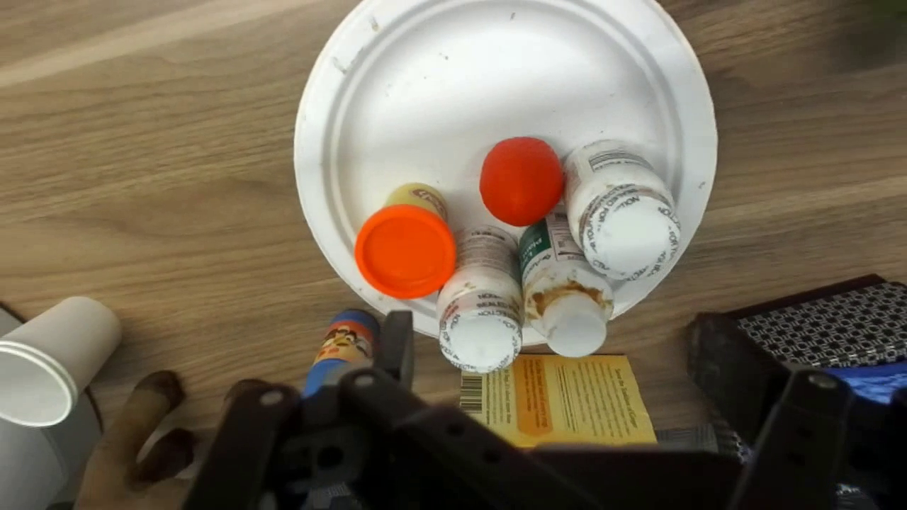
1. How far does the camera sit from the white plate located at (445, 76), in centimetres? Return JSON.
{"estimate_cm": 26.8}
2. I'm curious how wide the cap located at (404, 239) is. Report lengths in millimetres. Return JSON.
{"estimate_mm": 50}
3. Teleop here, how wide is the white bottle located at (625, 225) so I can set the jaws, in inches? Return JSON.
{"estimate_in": 1.7}
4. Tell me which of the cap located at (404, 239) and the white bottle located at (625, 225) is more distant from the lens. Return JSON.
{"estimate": "cap"}
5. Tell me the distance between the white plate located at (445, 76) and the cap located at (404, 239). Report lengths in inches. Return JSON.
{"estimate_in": 3.4}
